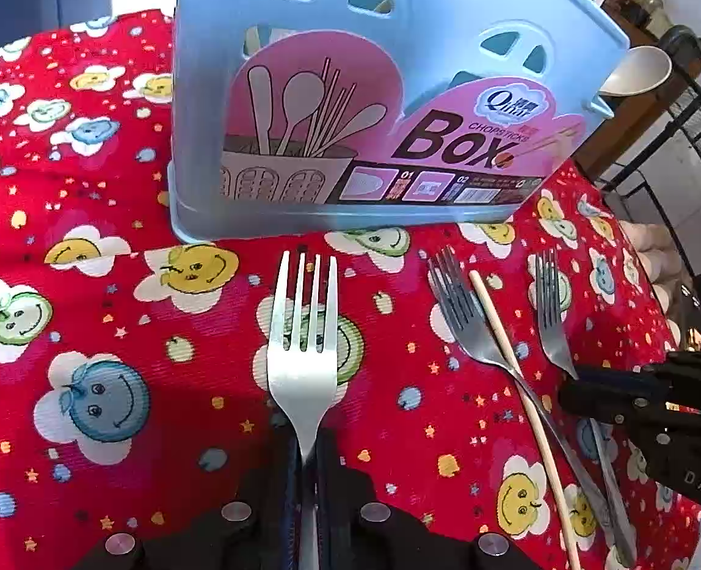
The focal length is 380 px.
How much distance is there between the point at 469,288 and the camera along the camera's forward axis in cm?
17.3

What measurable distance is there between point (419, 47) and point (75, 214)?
148 mm

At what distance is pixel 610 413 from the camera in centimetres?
14.7

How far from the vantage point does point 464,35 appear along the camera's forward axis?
8.6cm

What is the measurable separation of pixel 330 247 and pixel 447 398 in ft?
0.243

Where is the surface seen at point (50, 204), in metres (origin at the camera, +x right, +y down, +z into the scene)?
(-0.132, -0.043, 0.128)

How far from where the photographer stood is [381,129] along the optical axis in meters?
0.113

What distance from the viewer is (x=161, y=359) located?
0.104 m

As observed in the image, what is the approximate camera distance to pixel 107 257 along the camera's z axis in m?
0.121

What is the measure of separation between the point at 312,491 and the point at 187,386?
49 millimetres

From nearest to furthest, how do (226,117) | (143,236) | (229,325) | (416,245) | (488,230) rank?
(226,117) → (229,325) → (143,236) → (416,245) → (488,230)

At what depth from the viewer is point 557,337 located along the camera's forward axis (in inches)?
7.16

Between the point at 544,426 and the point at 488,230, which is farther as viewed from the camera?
the point at 488,230

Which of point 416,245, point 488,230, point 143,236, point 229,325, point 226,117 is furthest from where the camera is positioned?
point 488,230

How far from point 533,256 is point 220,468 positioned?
18.7cm

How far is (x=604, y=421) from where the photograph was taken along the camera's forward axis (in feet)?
0.494

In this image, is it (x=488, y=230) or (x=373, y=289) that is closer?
(x=373, y=289)

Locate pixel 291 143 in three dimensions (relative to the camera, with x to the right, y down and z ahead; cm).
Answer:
(-1.7, -4.4, 11.1)

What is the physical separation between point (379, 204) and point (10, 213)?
6.62 inches

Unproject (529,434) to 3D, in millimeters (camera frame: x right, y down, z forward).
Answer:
(83, 64, 148)

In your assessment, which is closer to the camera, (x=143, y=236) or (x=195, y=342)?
(x=195, y=342)

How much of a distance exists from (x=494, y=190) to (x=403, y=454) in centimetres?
12.7

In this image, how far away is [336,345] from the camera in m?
0.127
